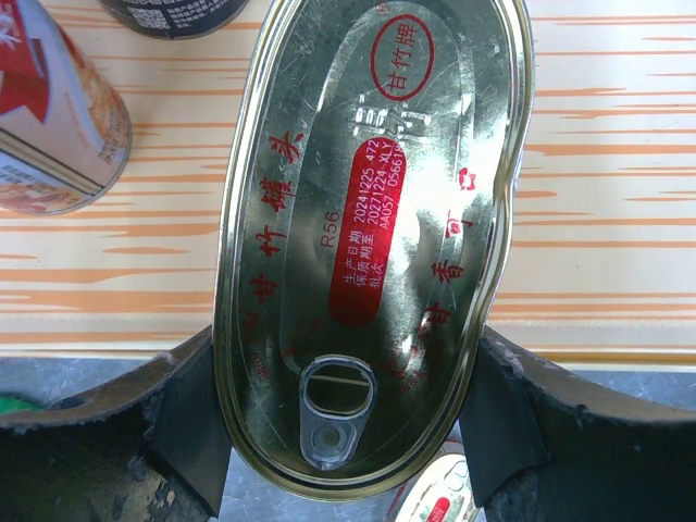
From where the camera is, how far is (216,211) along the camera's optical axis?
0.166m

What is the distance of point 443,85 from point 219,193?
98 mm

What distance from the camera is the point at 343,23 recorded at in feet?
0.345

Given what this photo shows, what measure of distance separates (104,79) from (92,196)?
0.043 meters

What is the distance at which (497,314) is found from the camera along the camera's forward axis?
6.36 inches

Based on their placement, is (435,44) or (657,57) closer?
(435,44)

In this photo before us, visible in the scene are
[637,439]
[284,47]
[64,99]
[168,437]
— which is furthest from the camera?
[64,99]

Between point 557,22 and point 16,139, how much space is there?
0.199 m

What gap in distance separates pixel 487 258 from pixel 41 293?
16.3 centimetres

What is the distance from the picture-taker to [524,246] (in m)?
0.165

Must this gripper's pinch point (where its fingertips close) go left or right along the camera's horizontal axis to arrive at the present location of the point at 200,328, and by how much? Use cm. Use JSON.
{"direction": "left", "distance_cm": 5.6}

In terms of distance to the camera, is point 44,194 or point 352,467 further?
point 44,194

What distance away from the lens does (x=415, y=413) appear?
4.21 inches

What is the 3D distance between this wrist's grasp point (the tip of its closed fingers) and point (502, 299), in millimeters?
61

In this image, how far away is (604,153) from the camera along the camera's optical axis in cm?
16.9

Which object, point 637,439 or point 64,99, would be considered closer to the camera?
point 637,439

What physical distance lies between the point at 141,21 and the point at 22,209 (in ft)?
0.277

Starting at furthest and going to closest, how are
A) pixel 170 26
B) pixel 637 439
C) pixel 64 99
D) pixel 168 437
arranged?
pixel 170 26, pixel 64 99, pixel 168 437, pixel 637 439

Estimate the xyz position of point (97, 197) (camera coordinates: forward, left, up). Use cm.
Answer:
(16.6, 10.1, 2.5)

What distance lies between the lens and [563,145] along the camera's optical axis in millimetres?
170

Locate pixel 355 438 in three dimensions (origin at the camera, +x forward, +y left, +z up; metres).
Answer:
(0.106, 0.000, -0.045)

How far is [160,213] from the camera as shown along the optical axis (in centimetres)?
16.6

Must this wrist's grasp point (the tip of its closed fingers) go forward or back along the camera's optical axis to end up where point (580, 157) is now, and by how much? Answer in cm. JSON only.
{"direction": "forward", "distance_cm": 2.0}

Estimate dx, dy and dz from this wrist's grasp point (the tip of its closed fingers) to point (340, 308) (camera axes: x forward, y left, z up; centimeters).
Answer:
(-4.2, 0.1, 0.7)

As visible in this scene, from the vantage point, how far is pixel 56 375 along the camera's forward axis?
478mm

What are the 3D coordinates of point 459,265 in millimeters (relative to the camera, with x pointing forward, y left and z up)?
(108, -26, -1)

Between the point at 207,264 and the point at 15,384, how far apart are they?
18.69 inches
